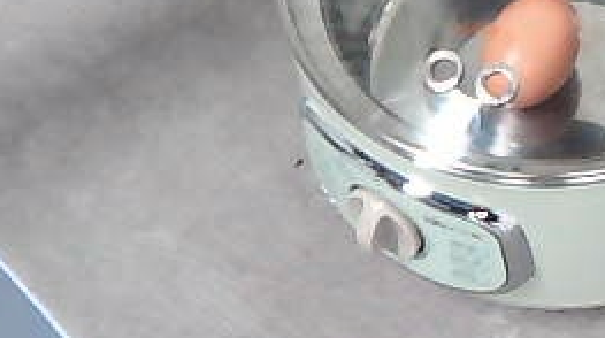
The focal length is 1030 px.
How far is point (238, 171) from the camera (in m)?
0.565
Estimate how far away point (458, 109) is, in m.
0.493
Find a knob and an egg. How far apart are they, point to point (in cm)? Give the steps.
Knob: at (380, 226), depth ~ 43.1 cm
Egg: at (532, 35), depth ~ 45.8 cm
Gap across the image ~ 10.9 cm
Depth gap = 45.8 - 43.1 = 2.7 cm
Total distance = sqrt(gap across the image**2 + depth gap**2) = sqrt(10.9**2 + 2.7**2) = 11.2 cm
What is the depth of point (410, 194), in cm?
41.5
